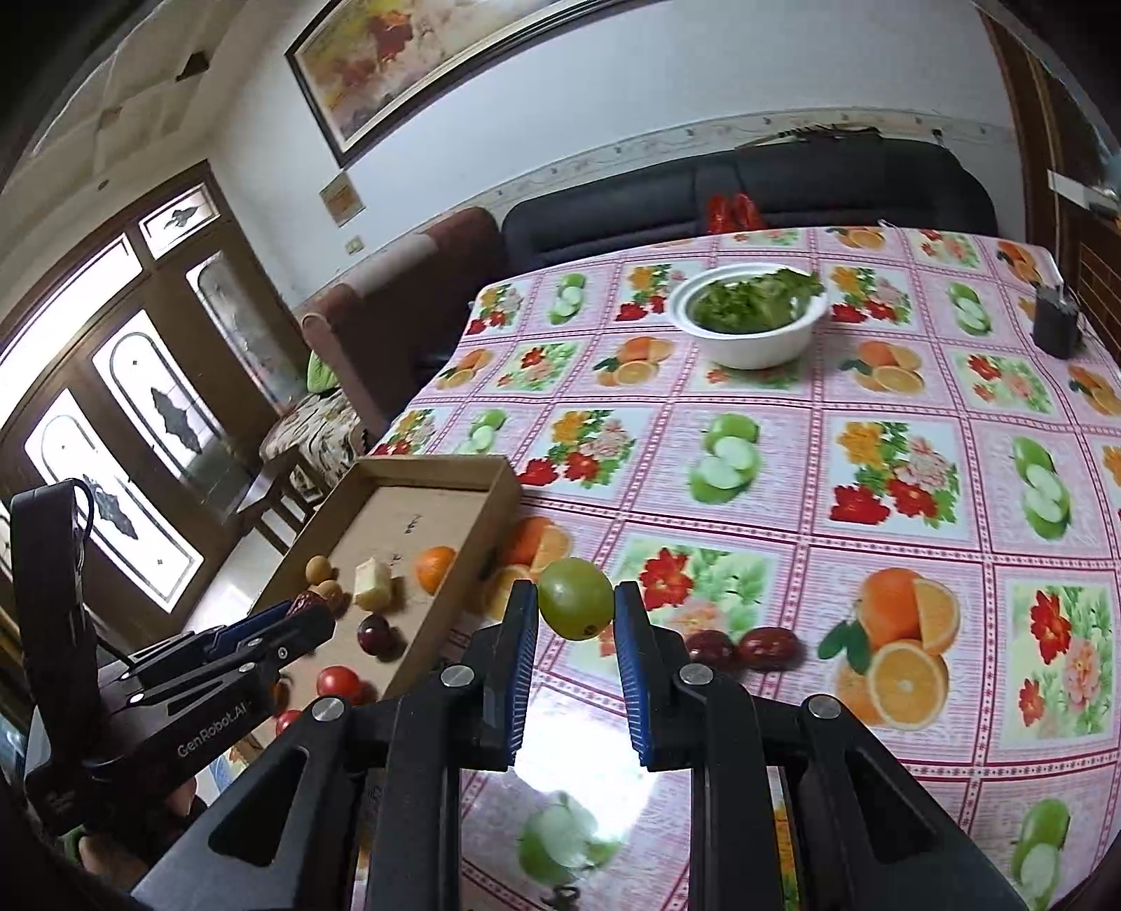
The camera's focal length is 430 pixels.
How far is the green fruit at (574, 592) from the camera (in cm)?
12.6
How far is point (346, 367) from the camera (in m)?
1.275
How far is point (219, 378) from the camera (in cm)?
220.9
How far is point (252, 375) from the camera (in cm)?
247.1
